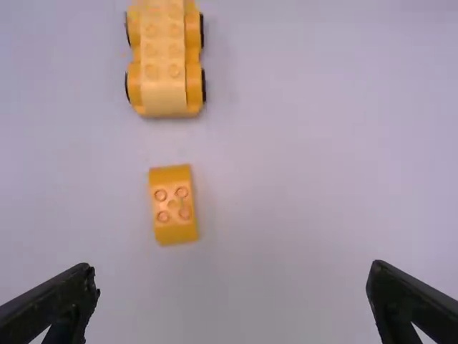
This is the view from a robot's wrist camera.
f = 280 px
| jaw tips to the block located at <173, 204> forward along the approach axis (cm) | 10.9 |
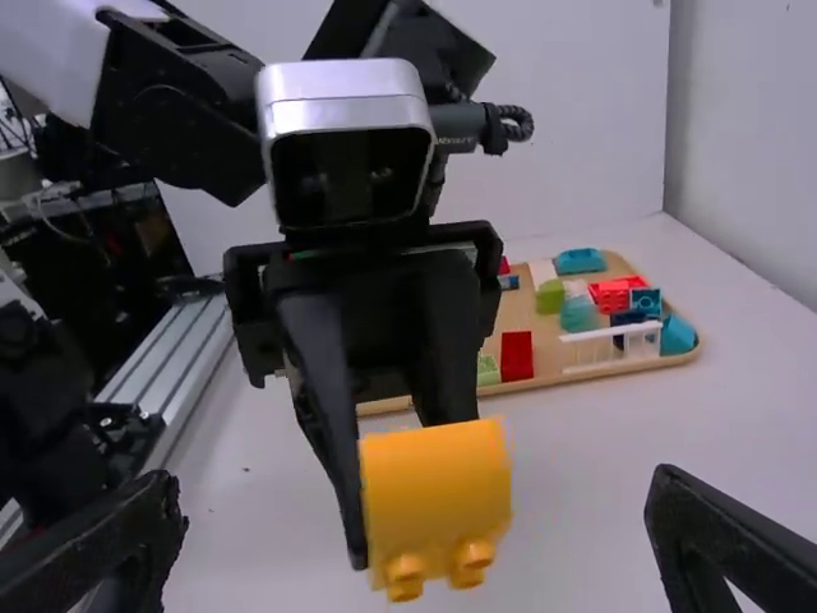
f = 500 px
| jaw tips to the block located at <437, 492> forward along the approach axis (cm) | 0.8 |
